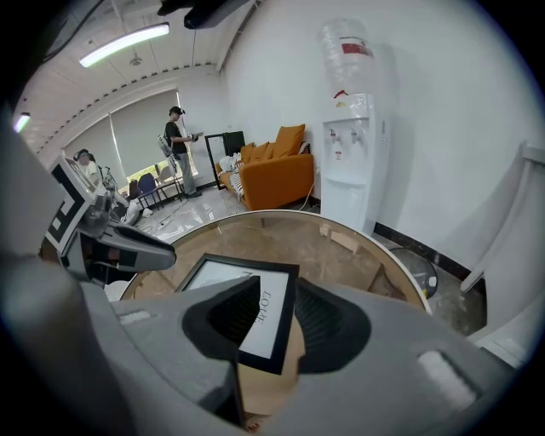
depth reading for the spot at (196,112) (m) = 2.225
the spot at (381,166) camera distance (m) = 0.505
estimated 3D distance, the spot at (196,112) to the spot at (381,166) (m) = 3.561
viewer distance to the spot at (270,202) (m) = 1.067
depth reading for the spot at (251,123) (m) = 1.878
depth at the spot at (201,260) (m) = 0.238
